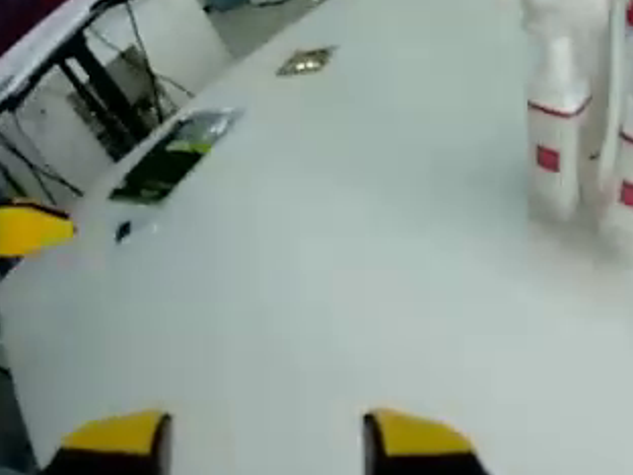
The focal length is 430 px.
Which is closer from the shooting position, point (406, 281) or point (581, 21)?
point (581, 21)

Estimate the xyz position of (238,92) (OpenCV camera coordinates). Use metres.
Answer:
(-0.094, -0.181, 0.501)

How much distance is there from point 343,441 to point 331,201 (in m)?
0.170

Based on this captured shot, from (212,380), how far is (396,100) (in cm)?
27.8

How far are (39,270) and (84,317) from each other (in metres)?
0.139

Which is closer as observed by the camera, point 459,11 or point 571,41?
point 571,41

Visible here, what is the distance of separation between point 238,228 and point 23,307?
0.856 ft

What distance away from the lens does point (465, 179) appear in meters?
0.274

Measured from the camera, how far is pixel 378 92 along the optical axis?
385mm

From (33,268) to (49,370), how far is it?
0.174 meters

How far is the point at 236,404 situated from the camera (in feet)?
0.731

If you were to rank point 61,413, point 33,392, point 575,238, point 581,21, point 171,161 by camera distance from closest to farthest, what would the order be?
point 581,21 < point 575,238 < point 61,413 < point 33,392 < point 171,161

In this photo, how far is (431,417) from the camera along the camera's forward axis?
18.5 cm

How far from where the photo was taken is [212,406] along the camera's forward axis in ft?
0.742

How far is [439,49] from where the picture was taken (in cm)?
40.2

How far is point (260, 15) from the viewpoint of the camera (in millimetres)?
3355

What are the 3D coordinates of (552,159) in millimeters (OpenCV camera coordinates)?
(120, -38, 188)

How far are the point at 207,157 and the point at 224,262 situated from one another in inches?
6.15

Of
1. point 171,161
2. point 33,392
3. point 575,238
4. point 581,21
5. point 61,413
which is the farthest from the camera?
point 171,161

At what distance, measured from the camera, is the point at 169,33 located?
1764mm

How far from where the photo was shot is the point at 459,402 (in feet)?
0.604

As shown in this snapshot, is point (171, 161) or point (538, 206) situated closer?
point (538, 206)

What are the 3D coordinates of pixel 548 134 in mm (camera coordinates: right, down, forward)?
(114, -48, 180)
